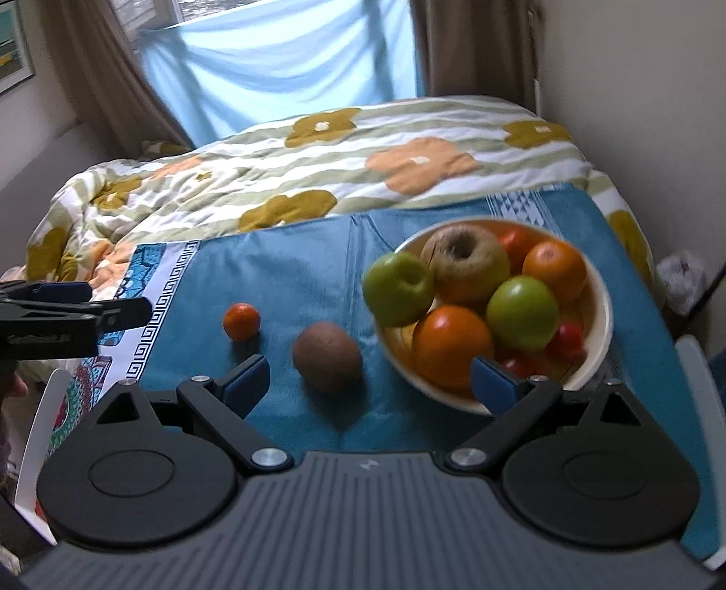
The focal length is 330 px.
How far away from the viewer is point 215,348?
310 millimetres

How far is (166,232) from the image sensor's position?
0.884 m

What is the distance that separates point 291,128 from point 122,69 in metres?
1.003

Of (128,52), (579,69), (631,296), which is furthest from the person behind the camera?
(128,52)

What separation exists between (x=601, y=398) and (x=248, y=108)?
176.3cm

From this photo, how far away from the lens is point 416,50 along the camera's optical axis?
1.235m

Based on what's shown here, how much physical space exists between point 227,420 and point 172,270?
41.9 centimetres

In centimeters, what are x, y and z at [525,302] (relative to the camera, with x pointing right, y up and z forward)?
(10.9, -1.6, 21.5)

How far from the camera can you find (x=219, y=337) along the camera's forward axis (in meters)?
0.319

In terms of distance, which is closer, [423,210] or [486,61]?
[423,210]

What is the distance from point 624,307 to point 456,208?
23.0 cm

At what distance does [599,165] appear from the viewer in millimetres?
911

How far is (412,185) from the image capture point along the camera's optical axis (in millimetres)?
797

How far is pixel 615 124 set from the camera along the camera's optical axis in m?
0.754

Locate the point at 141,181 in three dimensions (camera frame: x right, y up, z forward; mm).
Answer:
(-900, 387, 1096)

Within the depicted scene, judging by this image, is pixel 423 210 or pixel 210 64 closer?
pixel 423 210

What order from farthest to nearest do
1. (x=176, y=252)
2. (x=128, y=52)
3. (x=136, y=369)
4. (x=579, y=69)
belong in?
(x=128, y=52)
(x=579, y=69)
(x=176, y=252)
(x=136, y=369)

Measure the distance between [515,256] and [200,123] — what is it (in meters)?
1.749

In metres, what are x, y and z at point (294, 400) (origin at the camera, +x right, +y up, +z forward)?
(-0.059, -0.099, 0.260)

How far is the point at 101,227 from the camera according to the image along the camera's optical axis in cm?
89.2

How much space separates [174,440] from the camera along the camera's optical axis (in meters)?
0.056

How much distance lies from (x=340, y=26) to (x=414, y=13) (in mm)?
343

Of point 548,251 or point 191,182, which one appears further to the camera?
point 191,182
